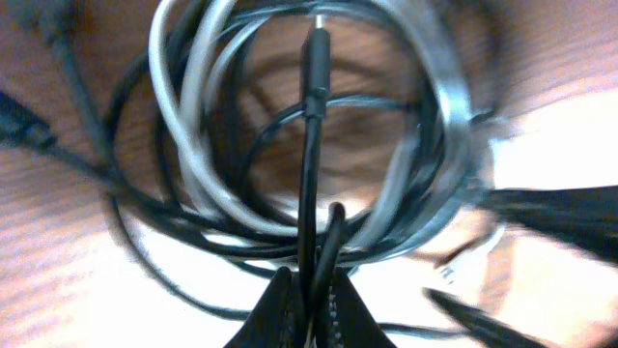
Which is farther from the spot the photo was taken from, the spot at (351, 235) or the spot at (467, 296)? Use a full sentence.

Of the spot at (351, 235) and the spot at (467, 296), the one sitting further away is the spot at (467, 296).

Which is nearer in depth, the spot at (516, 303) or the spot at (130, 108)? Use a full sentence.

Of the spot at (516, 303) and the spot at (130, 108), the camera is closer to the spot at (130, 108).

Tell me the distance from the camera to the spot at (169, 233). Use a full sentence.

In this image, the depth of the spot at (169, 233) is roughly 12.4 cm.

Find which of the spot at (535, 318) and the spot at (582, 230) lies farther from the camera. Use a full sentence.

Between the spot at (535, 318) and the spot at (582, 230), the greater distance from the camera belongs to the spot at (535, 318).

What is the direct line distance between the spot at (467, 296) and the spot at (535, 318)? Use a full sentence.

The real-world distance between the spot at (467, 296) and the spot at (535, 318) is approximately 7.2 cm.

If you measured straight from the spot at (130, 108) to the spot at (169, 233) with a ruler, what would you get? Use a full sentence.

In the real scene, the spot at (130, 108) and the spot at (169, 233) are separated by 4.9 cm, point to point.

